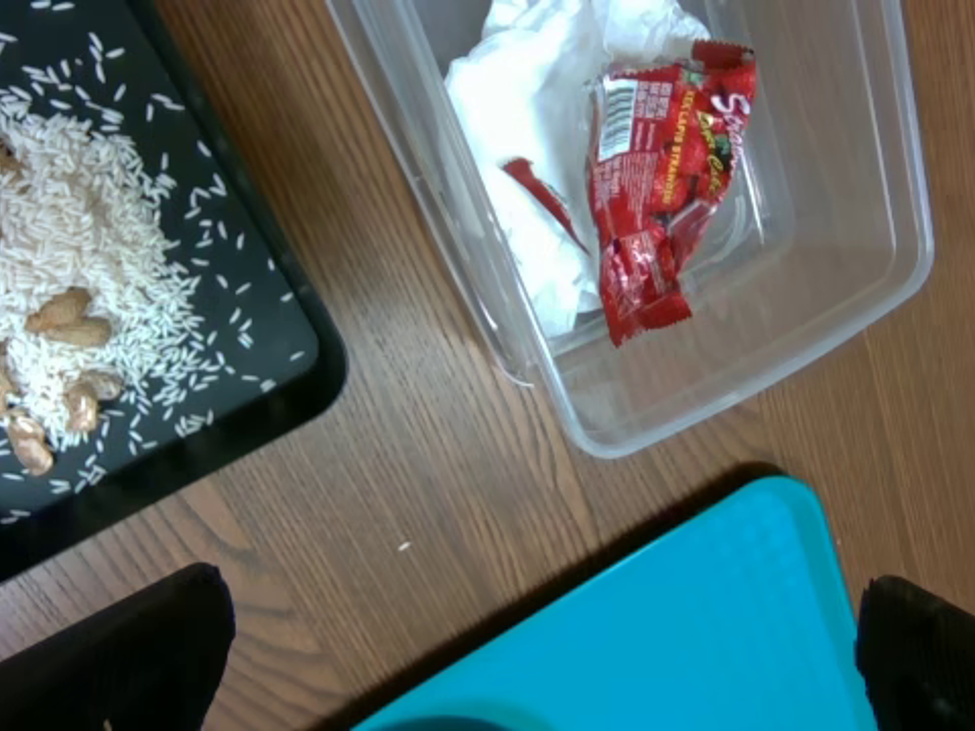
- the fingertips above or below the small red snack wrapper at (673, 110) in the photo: below
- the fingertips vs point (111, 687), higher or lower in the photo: higher
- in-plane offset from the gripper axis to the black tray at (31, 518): 21.7 centimetres left, then 10.6 centimetres down
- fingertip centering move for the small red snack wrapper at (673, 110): 5.1 centimetres right, then 4.9 centimetres up
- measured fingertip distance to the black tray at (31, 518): 28.3 centimetres
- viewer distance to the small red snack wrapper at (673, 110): 26.7 centimetres
